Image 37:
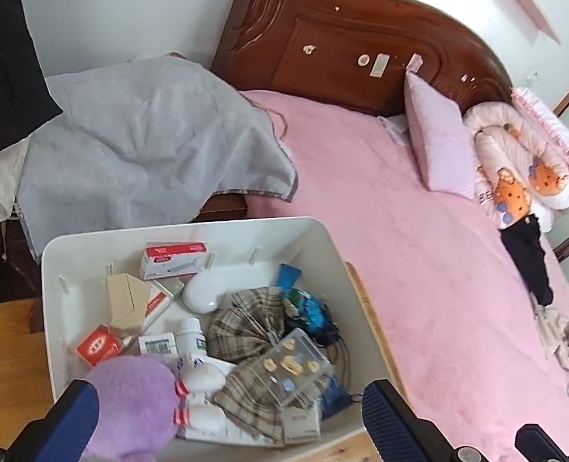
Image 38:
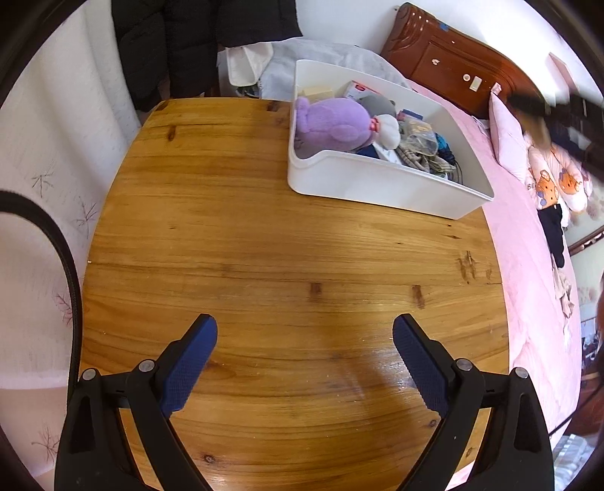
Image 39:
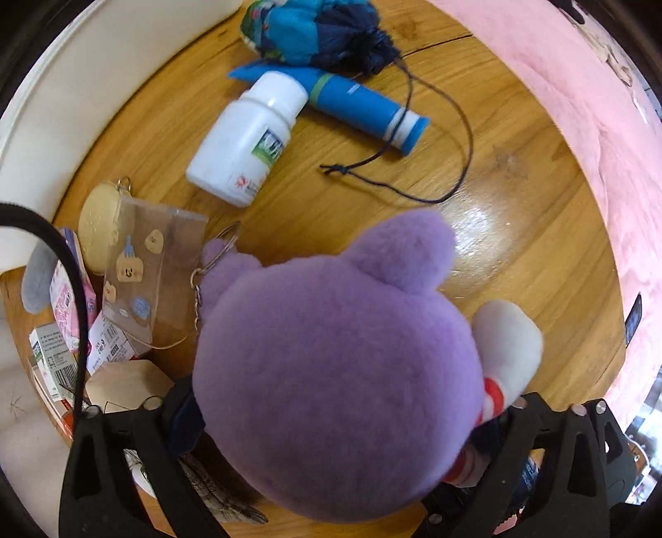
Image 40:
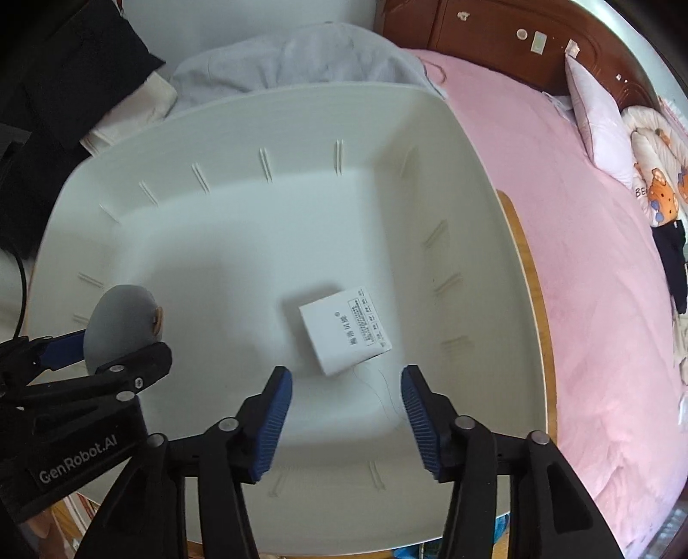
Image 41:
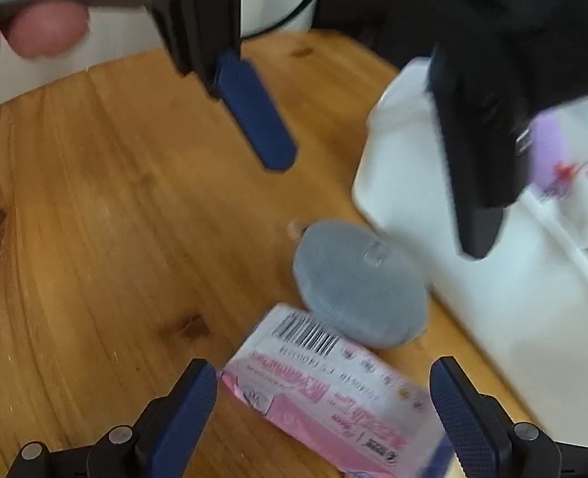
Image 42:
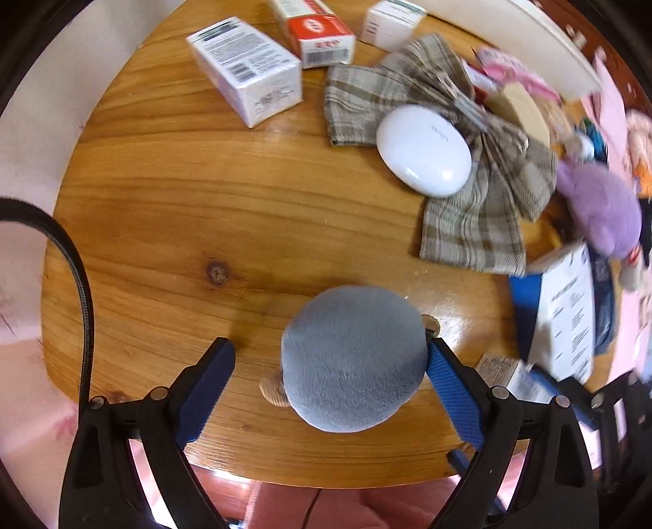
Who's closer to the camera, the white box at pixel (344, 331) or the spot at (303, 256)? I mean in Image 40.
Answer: white box at pixel (344, 331)
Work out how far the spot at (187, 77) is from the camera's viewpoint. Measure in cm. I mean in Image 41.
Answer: 27.2
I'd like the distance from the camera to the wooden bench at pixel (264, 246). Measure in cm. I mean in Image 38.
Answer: 24.5
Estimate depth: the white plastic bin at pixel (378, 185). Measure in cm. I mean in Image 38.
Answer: 25.0
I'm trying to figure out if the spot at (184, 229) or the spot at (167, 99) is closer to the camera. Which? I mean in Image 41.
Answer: spot at (184, 229)
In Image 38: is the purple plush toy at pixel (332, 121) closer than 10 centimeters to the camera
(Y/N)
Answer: N
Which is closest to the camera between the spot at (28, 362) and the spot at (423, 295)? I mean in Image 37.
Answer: spot at (28, 362)
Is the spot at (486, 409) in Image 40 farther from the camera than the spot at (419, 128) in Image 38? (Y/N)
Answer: N
